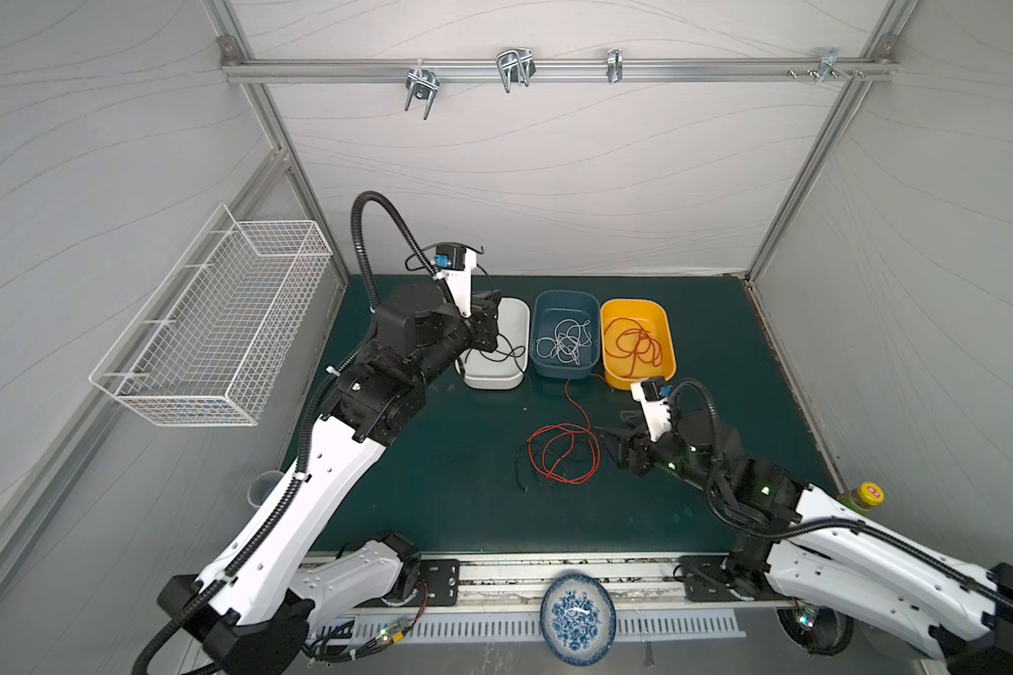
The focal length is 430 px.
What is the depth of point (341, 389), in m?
0.454
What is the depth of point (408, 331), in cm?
43.5
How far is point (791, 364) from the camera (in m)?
1.110
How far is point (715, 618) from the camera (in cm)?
72.4
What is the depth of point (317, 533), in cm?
41.5
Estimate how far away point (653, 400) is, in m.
0.635
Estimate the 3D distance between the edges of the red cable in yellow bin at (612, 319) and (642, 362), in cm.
13.8
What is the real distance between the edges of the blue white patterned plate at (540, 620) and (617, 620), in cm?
12.3
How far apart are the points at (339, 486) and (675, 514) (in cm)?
64.7
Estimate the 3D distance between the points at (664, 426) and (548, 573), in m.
0.365
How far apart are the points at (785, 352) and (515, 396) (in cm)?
72.6
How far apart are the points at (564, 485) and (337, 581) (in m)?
0.456
